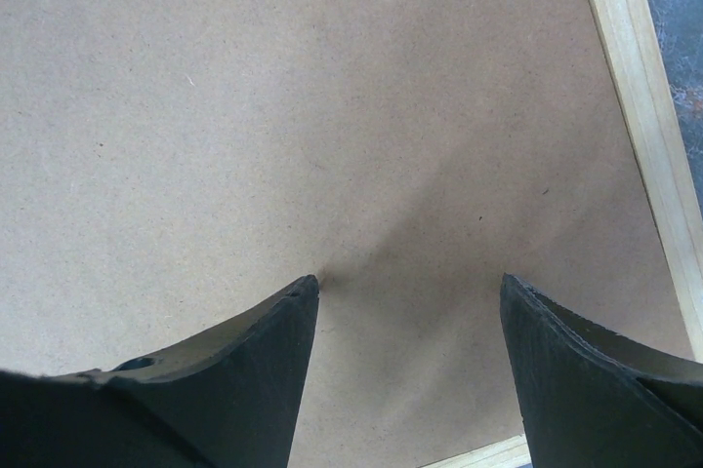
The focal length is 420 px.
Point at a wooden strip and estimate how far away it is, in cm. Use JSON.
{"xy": [693, 280], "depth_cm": 16.4}
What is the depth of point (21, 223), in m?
0.16
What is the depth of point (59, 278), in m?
0.16
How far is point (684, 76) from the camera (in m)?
0.15
